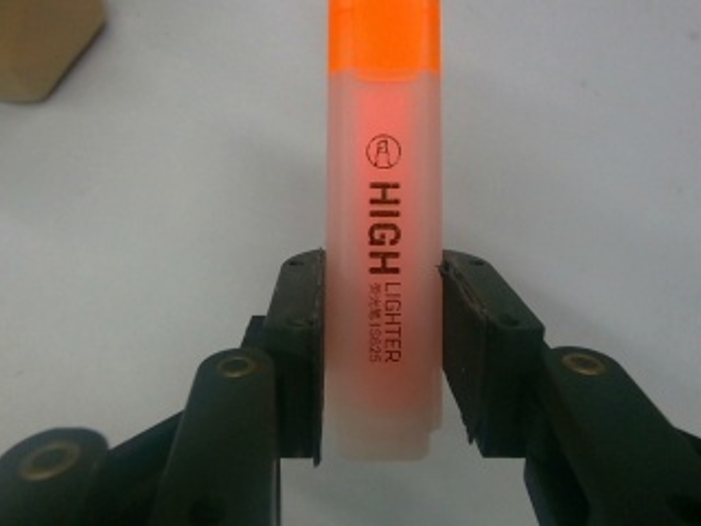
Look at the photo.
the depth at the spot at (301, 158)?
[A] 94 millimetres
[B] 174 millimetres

B

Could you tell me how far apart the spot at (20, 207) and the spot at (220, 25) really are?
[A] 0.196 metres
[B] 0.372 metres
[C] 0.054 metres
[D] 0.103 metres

D

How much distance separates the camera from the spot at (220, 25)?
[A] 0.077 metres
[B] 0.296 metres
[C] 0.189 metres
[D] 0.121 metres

C

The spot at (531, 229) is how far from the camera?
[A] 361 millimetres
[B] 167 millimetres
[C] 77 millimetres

B

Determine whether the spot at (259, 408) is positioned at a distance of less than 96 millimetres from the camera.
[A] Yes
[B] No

A

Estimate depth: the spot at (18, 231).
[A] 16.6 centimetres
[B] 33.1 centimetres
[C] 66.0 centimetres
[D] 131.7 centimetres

A

